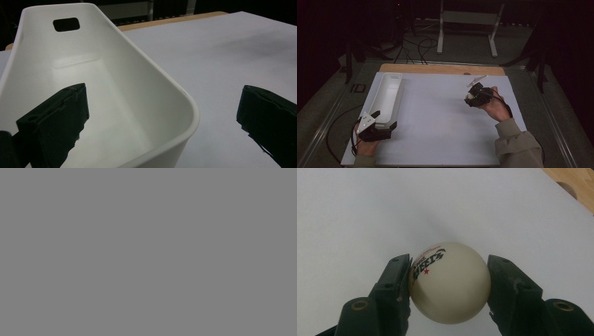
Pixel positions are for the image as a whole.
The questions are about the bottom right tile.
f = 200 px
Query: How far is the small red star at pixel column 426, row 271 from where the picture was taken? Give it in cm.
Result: 8.7 centimetres
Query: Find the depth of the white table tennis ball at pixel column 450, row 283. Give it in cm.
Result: 8.5 centimetres
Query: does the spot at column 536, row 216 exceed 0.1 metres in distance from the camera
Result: yes
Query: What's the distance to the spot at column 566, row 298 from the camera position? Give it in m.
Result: 0.264 metres
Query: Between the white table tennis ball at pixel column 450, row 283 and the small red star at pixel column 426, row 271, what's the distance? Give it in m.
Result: 0.012 metres
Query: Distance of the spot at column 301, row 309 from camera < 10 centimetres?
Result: no
